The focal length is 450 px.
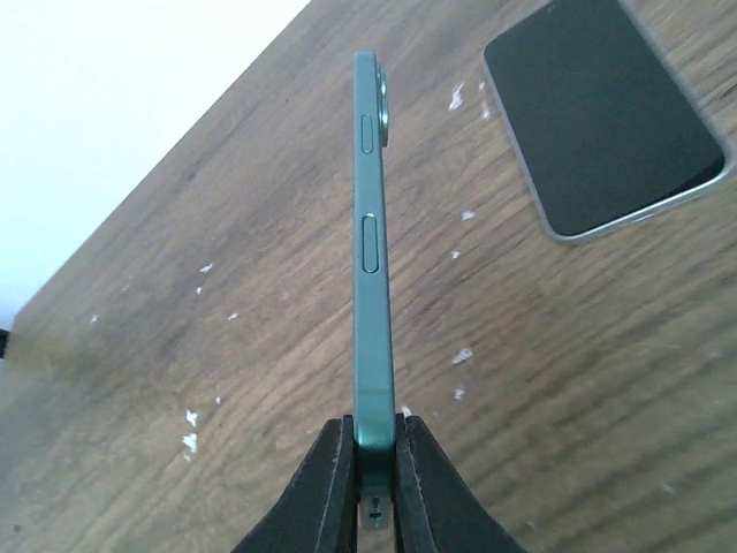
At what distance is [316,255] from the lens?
0.971 ft

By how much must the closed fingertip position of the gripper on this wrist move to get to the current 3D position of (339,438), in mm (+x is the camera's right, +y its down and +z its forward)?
(-7, -7, -16)

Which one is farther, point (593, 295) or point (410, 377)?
point (410, 377)

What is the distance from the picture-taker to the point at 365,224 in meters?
0.110

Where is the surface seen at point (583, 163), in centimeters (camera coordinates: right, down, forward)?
(9.5, -5.3, 20.2)

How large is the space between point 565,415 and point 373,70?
142 millimetres

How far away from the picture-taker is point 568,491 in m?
0.161

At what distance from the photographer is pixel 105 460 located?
34.6 centimetres

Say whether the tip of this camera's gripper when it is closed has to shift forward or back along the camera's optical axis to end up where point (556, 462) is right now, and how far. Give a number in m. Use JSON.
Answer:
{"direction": "forward", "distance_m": 0.072}

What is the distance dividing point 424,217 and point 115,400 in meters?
0.302

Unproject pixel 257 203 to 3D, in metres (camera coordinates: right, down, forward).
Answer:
(-0.094, -0.062, 0.365)

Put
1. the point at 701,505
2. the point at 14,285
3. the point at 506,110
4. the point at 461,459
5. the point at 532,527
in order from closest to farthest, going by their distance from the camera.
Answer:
the point at 701,505 → the point at 532,527 → the point at 461,459 → the point at 506,110 → the point at 14,285

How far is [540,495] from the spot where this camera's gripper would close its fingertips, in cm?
10.4

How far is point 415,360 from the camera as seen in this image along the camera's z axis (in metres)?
0.220

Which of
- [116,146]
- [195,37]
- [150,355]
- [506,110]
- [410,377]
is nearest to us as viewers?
[410,377]

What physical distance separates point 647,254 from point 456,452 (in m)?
0.112

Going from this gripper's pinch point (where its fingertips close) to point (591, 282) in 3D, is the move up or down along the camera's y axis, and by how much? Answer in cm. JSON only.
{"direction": "up", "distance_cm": 3.4}

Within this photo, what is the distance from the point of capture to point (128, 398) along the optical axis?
0.363 metres

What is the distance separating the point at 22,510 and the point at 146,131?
1.292 ft

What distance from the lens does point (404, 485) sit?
6.8 centimetres

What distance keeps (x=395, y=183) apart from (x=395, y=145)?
0.031 m

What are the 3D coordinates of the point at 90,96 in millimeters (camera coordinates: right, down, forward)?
(-297, -194, 469)

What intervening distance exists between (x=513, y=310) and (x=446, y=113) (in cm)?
14.0

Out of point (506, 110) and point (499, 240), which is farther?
point (506, 110)

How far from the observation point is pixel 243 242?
0.355 m

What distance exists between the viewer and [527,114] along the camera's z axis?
0.230m

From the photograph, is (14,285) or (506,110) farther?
(14,285)
